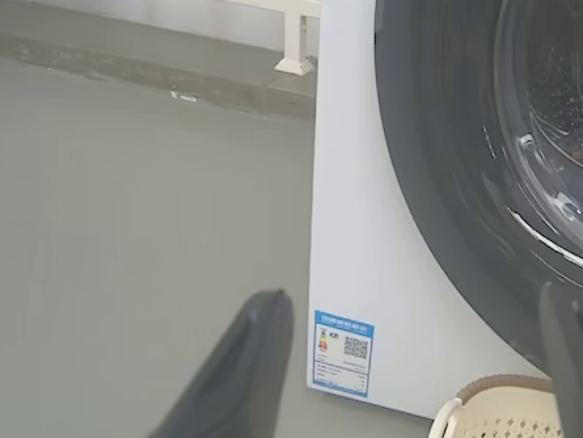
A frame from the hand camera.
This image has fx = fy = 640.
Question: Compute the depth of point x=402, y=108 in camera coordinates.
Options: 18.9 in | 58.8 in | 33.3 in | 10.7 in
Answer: 18.9 in

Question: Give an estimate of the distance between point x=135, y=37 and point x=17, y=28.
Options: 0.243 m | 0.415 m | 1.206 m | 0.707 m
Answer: 0.243 m

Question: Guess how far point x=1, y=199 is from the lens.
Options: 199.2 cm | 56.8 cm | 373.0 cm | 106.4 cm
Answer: 106.4 cm

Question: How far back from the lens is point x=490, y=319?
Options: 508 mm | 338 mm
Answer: 508 mm

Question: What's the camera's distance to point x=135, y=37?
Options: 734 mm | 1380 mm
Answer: 1380 mm

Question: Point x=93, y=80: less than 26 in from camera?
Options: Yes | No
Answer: No

